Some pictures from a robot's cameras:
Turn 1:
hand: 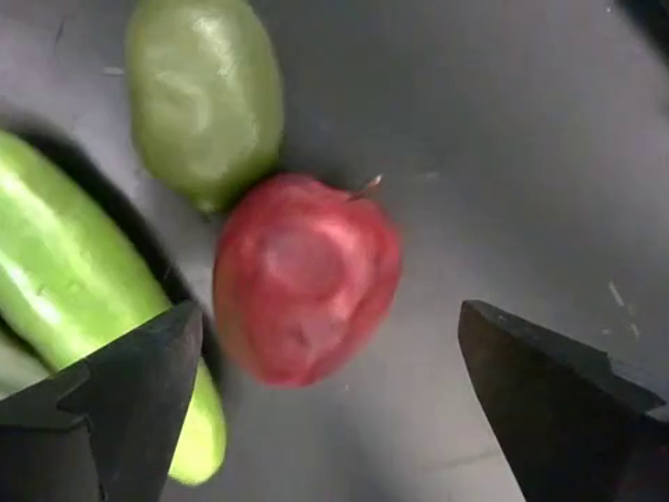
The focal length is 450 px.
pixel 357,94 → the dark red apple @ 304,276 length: 9.3 centimetres
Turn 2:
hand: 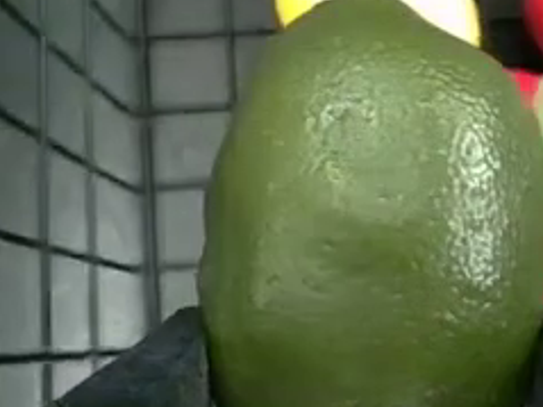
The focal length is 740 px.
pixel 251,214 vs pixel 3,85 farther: pixel 3,85
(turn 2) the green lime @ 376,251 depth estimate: 9.2 centimetres
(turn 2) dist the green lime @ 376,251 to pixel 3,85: 18.8 centimetres
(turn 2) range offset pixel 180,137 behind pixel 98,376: 15.9 centimetres
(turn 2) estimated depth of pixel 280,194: 9.5 centimetres
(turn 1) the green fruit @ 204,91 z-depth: 14.4 centimetres
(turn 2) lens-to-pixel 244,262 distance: 9.7 centimetres
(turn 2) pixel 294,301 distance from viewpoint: 9.4 centimetres
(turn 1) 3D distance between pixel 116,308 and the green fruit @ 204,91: 8.5 centimetres
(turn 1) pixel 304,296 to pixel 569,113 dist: 15.9 centimetres
